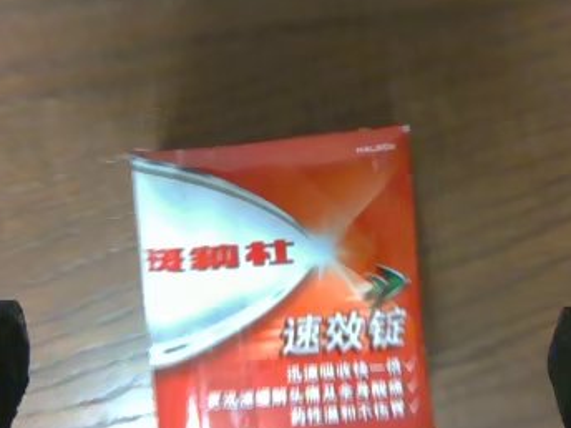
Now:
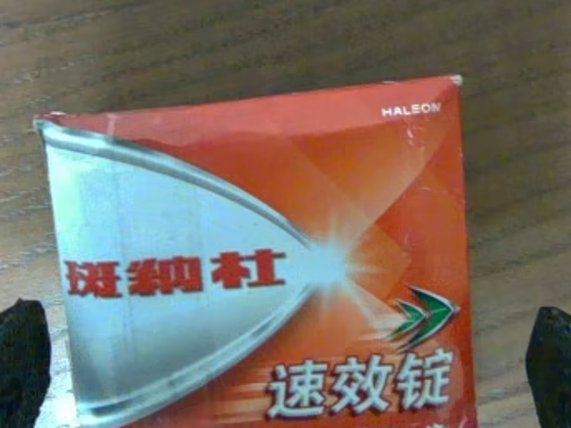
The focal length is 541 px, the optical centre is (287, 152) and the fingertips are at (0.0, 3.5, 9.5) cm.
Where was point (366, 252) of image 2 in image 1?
[347, 242]
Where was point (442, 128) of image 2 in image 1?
[396, 161]
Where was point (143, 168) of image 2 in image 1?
[202, 186]
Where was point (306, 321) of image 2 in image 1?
[307, 288]
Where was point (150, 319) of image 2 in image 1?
[203, 286]
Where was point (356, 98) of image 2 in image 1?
[339, 141]
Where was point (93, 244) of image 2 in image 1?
[167, 237]
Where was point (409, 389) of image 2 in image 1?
[376, 334]
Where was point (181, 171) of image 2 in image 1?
[227, 188]
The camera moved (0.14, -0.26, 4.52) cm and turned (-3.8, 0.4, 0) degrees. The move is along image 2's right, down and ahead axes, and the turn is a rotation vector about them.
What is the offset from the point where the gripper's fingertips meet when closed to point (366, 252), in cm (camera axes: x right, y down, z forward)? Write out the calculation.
Match in image 1: (347, 242)
Lens distortion: small
With the camera's turn undone = (347, 242) rotated by (3.8, -0.4, 0) degrees = (343, 205)
Parallax in y = 205 - 252 = -47 px
Pixels from centre = 205 - 152 = 53 px
Depth = (focal length * move down - pixels from centre * move ahead) / parallax = (541 * (-0.26) - 53 * 4.52) / (-47) = (-140.66 - 239.56) / (-47) = -380.22 / (-47) = 8.1 cm
Right of the camera = (x - centre x) * depth / focal length = (366 - 287) * 8.1 / 541 = 1.2 cm
Down from the camera = (y - centre y) * depth / focal length = (252 - 152) * 8.1 / 541 = 1.5 cm
Offset = (right, down, depth) - fingertips = (1.2, 1.5, 8.1) - (0.0, 3.5, 9.5) = (1.2, -2.0, -1.4) cm
Would closing now pinch that exact spot? no
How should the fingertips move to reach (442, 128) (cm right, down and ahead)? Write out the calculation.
Match in image 1: (396, 161)
Lens distortion: small
With the camera's turn undone = (396, 161) rotated by (3.8, -0.4, 0) degrees = (392, 125)
Parallax in x = 392 - 442 = -50 px
Pixels from centre = 392 - 287 = 105 px
Depth = (focal length * move right - pixels from centre * move ahead) / parallax = (541 * 0.14 - 105 * 4.52) / (-50) = (75.74 - 474.6) / (-50) = -398.86 / (-50) = 8.0 cm
Right of the camera = (x - centre x) * depth / focal length = (442 - 287) * 8.0 / 541 = 2.3 cm
Down from the camera = (y - centre y) * depth / focal length = (128 - 152) * 8.0 / 541 = -0.4 cm
Offset = (right, down, depth) - fingertips = (2.3, -0.4, 8.0) - (0.0, 3.5, 9.5) = (2.3, -3.9, -1.5) cm
Would closing now pinch that exact spot? no
